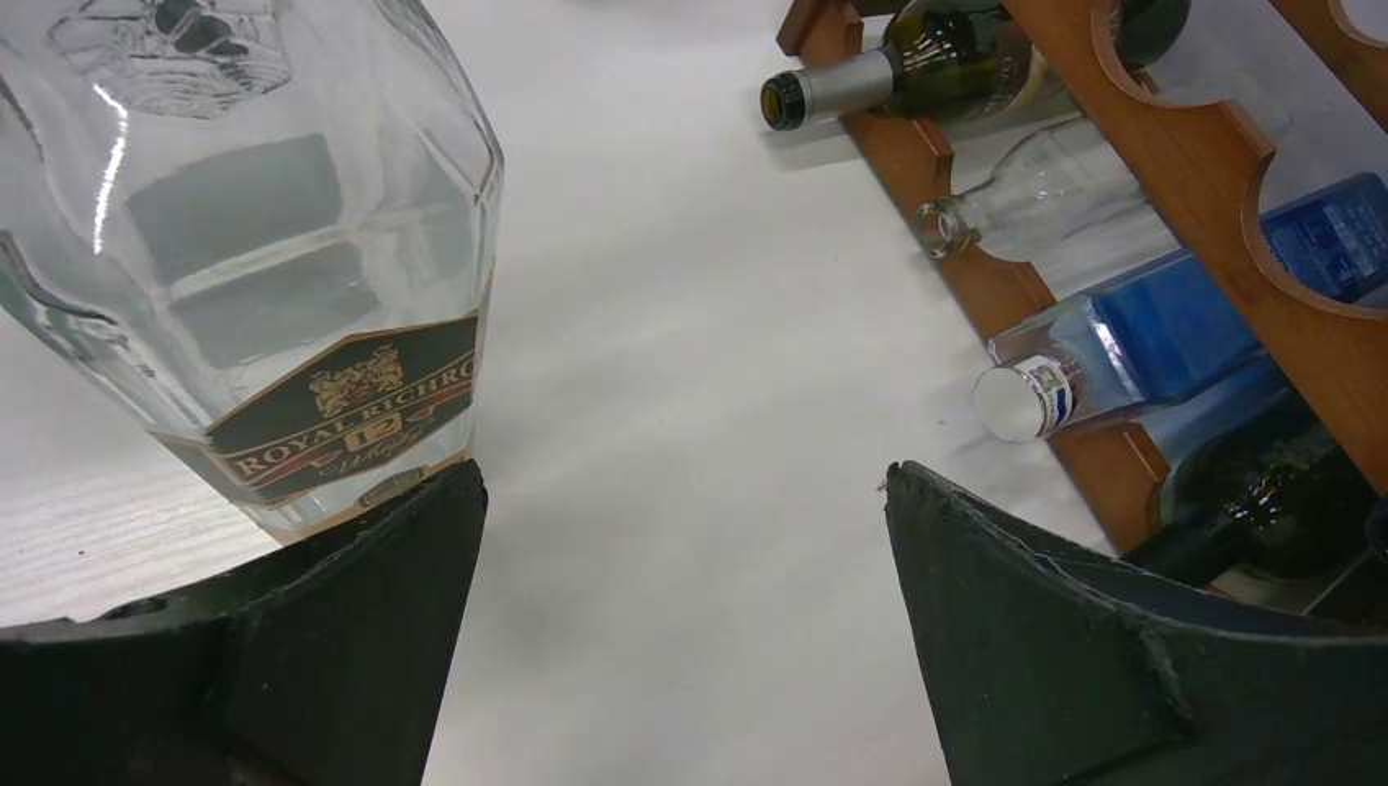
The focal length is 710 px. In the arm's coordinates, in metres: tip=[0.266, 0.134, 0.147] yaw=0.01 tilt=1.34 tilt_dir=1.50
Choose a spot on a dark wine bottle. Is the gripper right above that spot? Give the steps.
Dark wine bottle: pixel (1264, 503)
Spot straight below the gripper: (572, 587)
Offset right in the picture: about 0.299 m
Offset up in the picture: about 0.042 m
Picture right, in the arm's axes = (cos(yaw), sin(yaw)) = (cos(0.01), sin(0.01)) = (1.000, 0.010)
Picture up, in the arm's axes = (-sin(yaw), cos(yaw)) = (-0.010, 1.000)
Move = offset right * picture right + offset up * picture up = 0.299 * (1.000, 0.010) + 0.042 * (-0.010, 1.000) = (0.299, 0.045) m
Target = tip + move = (0.266, 0.134) + (0.299, 0.045) = (0.565, 0.179) m
Length of the move = sqrt(0.299^2 + 0.045^2) = 0.302 m
Lined up (within 0.02 m)? 0.302 >= 0.02, so no
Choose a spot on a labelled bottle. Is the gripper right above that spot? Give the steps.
Labelled bottle: pixel (1140, 339)
Spot straight below the gripper: (572, 587)
Offset right in the picture: about 0.211 m
Offset up in the picture: about 0.095 m
Picture right, in the arm's axes = (cos(yaw), sin(yaw)) = (cos(0.01), sin(0.01)) = (1.000, 0.010)
Picture up, in the arm's axes = (-sin(yaw), cos(yaw)) = (-0.010, 1.000)
Move = offset right * picture right + offset up * picture up = 0.211 * (1.000, 0.010) + 0.095 * (-0.010, 1.000) = (0.210, 0.097) m
Target = tip + move = (0.266, 0.134) + (0.210, 0.097) = (0.476, 0.231) m
Length of the move = sqrt(0.210^2 + 0.097^2) = 0.231 m
Lined up (within 0.02 m)? 0.231 >= 0.02, so no
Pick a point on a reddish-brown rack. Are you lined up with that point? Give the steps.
Reddish-brown rack: pixel (1197, 151)
Spot straight below the gripper: (572, 587)
Offset right in the picture: about 0.201 m
Offset up in the picture: about 0.147 m
Picture right, in the arm's axes = (cos(yaw), sin(yaw)) = (cos(0.01), sin(0.01)) = (1.000, 0.010)
Picture up, in the arm's axes = (-sin(yaw), cos(yaw)) = (-0.010, 1.000)
Move = offset right * picture right + offset up * picture up = 0.201 * (1.000, 0.010) + 0.147 * (-0.010, 1.000) = (0.200, 0.149) m
Target = tip + move = (0.266, 0.134) + (0.200, 0.149) = (0.466, 0.283) m
Length of the move = sqrt(0.200^2 + 0.149^2) = 0.249 m
Lined up (within 0.02 m)? 0.249 >= 0.02, so no
